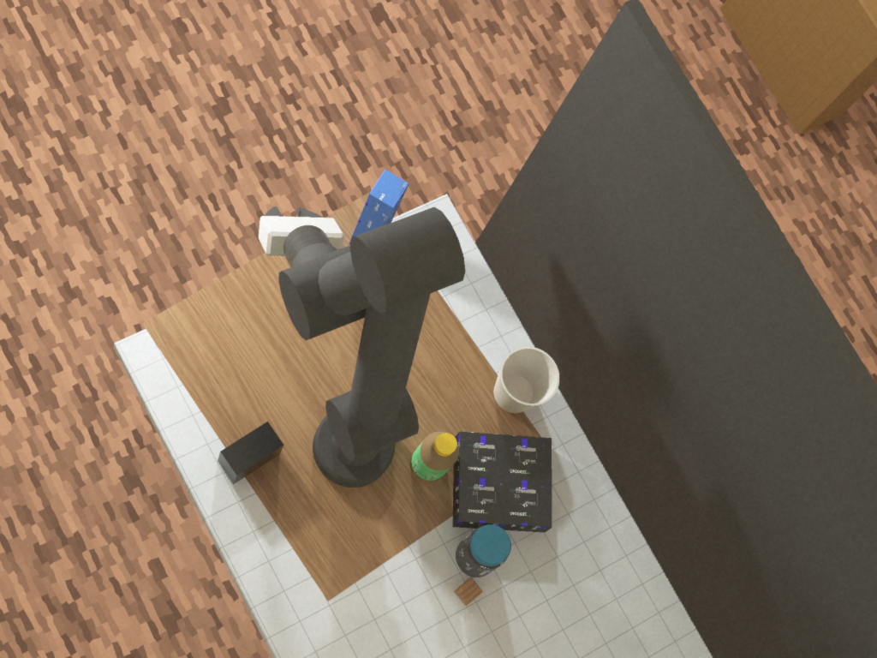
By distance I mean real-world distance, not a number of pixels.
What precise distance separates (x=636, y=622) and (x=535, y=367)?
15.59 inches

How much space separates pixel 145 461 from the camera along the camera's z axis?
2.80m

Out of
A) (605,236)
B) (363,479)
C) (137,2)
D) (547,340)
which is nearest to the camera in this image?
(363,479)

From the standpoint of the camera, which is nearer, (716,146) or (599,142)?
(716,146)

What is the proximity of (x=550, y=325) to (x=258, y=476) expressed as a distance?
704mm

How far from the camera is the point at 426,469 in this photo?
6.933 ft

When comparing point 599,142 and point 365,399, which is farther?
point 599,142

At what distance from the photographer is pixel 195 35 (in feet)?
10.16

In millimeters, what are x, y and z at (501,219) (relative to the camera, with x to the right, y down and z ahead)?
(110, -190, 2615)

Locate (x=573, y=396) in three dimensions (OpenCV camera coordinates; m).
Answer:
(0.239, 0.119, 2.665)

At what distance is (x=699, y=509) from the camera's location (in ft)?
7.90

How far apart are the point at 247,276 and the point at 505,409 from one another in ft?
1.41

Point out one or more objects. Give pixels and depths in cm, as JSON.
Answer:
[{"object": "jar", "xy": [483, 551], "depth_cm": 205.4}, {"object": "block", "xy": [468, 591], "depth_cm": 212.2}]

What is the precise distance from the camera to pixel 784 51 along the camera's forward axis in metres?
3.24

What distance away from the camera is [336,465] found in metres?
2.12

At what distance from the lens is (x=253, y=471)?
212.4cm

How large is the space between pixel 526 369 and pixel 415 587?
361 mm

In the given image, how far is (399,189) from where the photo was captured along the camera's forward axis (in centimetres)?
209.7
